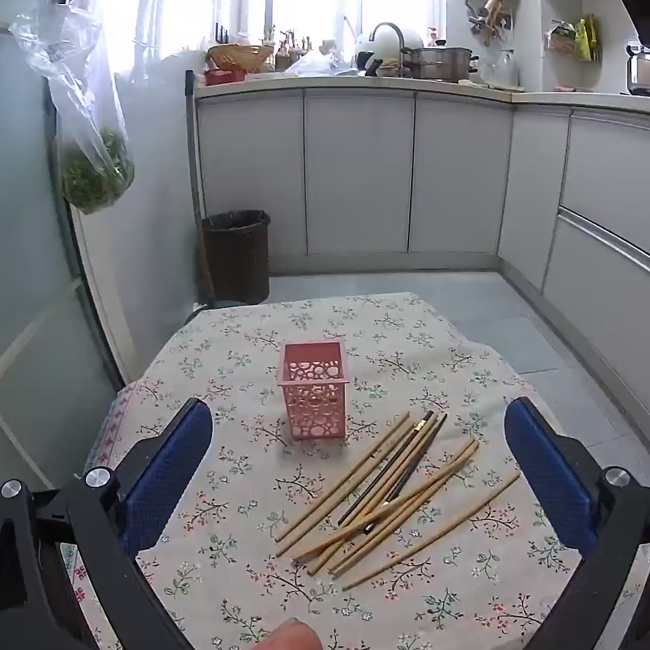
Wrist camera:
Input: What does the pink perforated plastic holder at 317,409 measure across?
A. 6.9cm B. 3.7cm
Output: A.
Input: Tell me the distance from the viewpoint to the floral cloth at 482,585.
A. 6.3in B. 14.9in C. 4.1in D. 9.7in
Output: D.
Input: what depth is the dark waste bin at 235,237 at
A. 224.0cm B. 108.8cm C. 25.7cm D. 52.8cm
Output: B.
